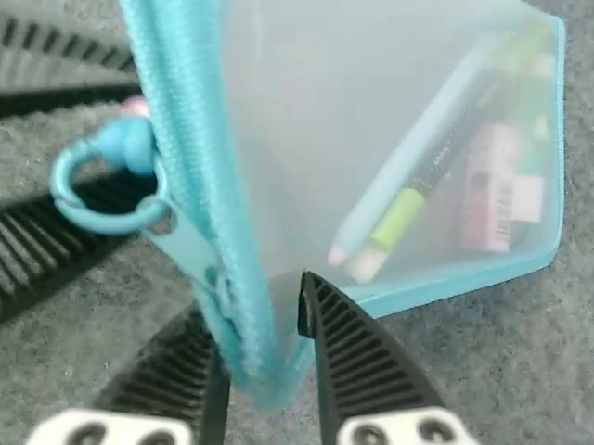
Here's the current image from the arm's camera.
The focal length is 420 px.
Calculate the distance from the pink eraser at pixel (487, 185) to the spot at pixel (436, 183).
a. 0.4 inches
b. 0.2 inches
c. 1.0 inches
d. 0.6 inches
c. 1.0 inches

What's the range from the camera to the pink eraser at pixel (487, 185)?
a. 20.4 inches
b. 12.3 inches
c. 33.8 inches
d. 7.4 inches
d. 7.4 inches

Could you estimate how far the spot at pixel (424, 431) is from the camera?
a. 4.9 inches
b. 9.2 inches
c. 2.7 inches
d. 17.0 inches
c. 2.7 inches

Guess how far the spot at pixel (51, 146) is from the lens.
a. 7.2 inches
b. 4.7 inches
a. 7.2 inches

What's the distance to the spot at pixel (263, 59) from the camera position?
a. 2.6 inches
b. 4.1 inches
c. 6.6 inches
c. 6.6 inches

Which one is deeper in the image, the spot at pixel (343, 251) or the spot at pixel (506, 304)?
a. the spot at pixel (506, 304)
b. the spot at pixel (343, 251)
a. the spot at pixel (506, 304)

